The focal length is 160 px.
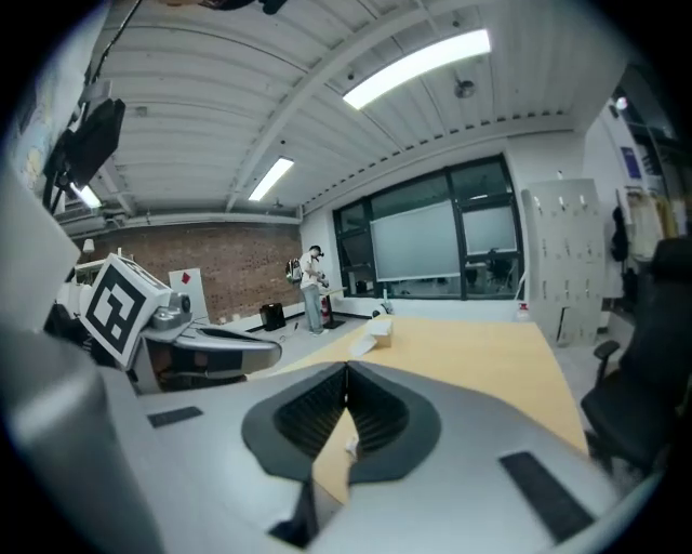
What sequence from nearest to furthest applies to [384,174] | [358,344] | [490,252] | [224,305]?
[358,344] < [490,252] < [384,174] < [224,305]

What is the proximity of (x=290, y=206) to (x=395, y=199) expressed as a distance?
2405 mm

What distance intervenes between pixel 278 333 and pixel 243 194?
8.827 feet

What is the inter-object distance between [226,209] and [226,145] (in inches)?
61.05

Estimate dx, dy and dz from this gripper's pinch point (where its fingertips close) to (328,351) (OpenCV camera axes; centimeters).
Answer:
(-7.6, 29.2, 63.7)

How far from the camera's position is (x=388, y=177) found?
2422mm

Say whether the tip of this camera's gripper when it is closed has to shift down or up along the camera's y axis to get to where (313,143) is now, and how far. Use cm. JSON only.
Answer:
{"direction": "up", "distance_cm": 178.1}

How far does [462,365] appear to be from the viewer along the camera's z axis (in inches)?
18.32

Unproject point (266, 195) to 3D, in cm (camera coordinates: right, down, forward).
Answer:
(-155.0, -164.8, 281.8)

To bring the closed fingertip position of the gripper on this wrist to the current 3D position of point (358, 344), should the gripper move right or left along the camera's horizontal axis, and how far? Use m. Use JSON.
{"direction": "right", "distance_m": 0.067}

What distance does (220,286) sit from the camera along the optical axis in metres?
2.72

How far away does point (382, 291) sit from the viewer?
10.542 feet

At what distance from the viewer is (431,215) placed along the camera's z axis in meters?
2.35

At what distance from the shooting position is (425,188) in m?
2.35

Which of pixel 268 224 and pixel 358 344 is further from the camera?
pixel 268 224

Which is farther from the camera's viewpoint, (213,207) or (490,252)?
(213,207)

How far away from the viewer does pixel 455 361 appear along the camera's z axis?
493 millimetres

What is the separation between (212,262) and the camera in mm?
2624

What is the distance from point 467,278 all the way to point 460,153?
1.82 m

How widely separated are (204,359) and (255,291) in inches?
141.17

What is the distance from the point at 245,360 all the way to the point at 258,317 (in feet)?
11.87

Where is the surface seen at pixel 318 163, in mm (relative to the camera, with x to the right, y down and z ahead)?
(-414, -1765, 2179)

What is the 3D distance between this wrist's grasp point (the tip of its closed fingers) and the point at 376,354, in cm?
63.3

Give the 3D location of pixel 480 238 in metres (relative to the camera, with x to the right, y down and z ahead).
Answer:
(1.946, -0.586, 1.924)

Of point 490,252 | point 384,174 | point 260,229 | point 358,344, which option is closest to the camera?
point 358,344

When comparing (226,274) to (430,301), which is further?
(226,274)

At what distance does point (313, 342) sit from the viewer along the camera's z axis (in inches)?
95.12
